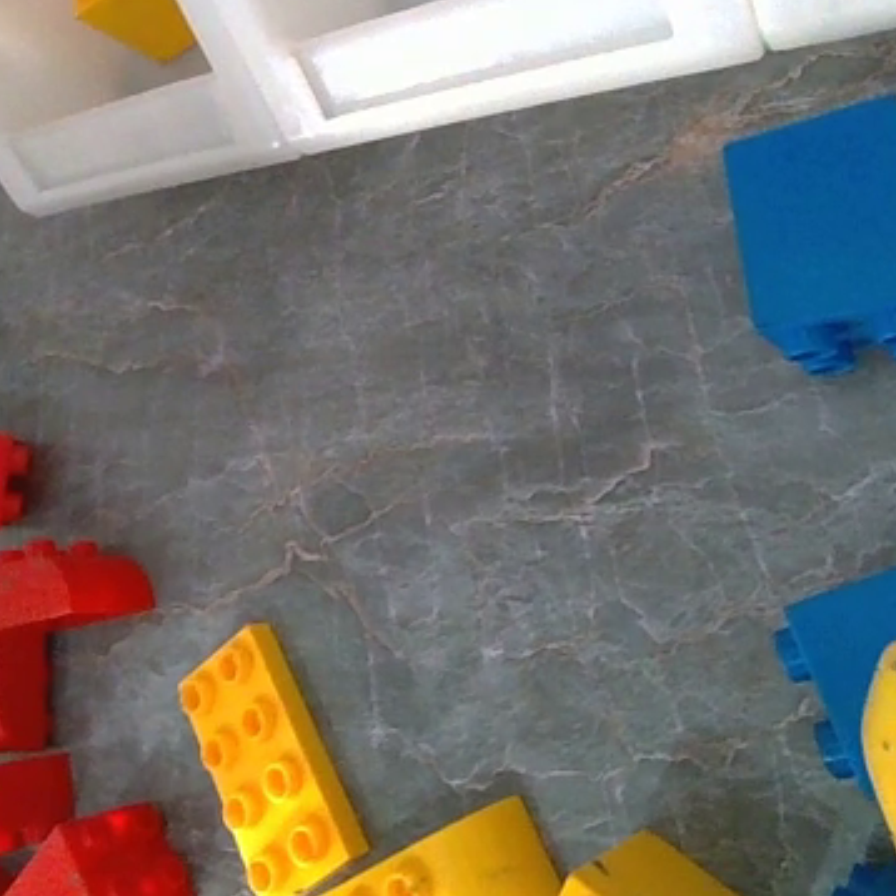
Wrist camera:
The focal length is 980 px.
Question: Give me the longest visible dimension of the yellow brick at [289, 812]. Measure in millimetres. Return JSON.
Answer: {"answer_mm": 61}

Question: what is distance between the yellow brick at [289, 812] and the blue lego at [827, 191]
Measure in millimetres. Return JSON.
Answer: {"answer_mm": 192}

